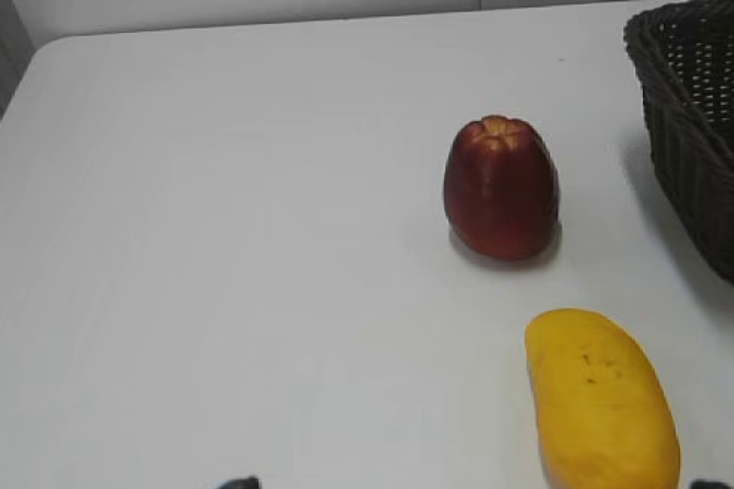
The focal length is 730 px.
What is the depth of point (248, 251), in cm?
49.0
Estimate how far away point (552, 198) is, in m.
0.469
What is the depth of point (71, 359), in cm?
43.3
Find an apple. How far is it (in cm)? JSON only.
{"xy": [501, 192], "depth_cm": 44.7}
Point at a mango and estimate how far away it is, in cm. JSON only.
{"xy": [601, 411], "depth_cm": 34.0}
